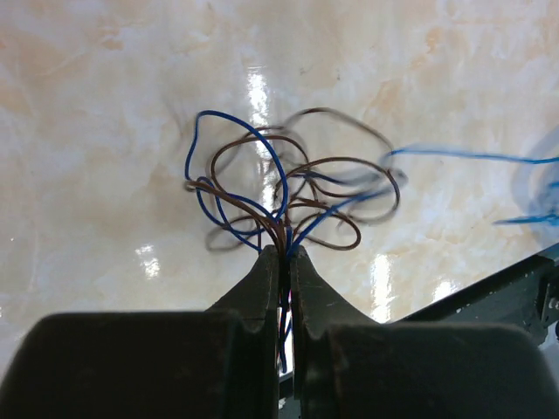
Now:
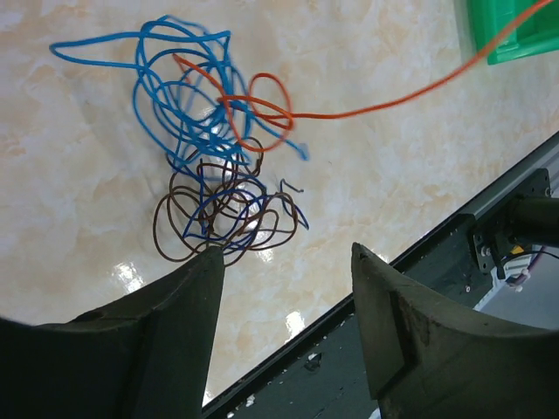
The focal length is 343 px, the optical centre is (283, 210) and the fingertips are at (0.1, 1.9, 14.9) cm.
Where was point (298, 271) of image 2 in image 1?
[370, 276]
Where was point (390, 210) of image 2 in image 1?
[480, 234]
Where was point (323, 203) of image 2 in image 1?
[420, 207]
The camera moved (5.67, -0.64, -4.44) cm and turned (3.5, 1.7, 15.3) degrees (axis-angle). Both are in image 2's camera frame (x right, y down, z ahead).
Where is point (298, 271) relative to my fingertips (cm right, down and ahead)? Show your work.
In image 1: (370, 276)
Lens distortion: small
Without the rotation = (370, 276) rotated by (-3.5, -1.7, -15.3) degrees = (377, 273)
Shift in x = 377 - 298 = 79 px
Pixels from centre = 377 - 283 = 94 px
Depth = (focal length · move right - pixels from centre · move ahead) / shift = (343 · 5.67 - 94 · (-4.44)) / 79 = (1944.81 - (-417.36)) / 79 = 2362.17 / 79 = 29.9 cm
Right of the camera = (x - centre x) · depth / focal length = (298 - 283) · 29.9 / 343 = 1.3 cm
Down from the camera = (y - centre y) · depth / focal length = (271 - 210) · 29.9 / 343 = 5.3 cm
From the fingertips = (right, down, depth) - fingertips = (1.3, 5.3, 29.9) - (0.1, 1.9, 14.9) = (1.2, 3.4, 15.0) cm
Would closing now pinch that exact spot? no
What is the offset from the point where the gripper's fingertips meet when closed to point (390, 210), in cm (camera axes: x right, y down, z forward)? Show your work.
In image 1: (480, 234)
Lens distortion: small
Without the rotation = (480, 234) rotated by (-3.5, -1.7, -15.3) degrees = (469, 203)
Shift in x = 469 - 390 = 79 px
Pixels from centre = 469 - 283 = 186 px
Depth = (focal length · move right - pixels from centre · move ahead) / shift = (343 · 5.67 - 186 · (-4.44)) / 79 = (1944.81 - (-825.84)) / 79 = 2770.65 / 79 = 35.1 cm
Right of the camera = (x - centre x) · depth / focal length = (390 - 283) · 35.1 / 343 = 10.9 cm
Down from the camera = (y - centre y) · depth / focal length = (210 - 210) · 35.1 / 343 = 0.0 cm
From the fingertips = (right, down, depth) - fingertips = (10.9, 0.0, 35.1) - (0.1, 1.9, 14.9) = (10.8, -1.9, 20.2) cm
Would closing now pinch that exact spot? no
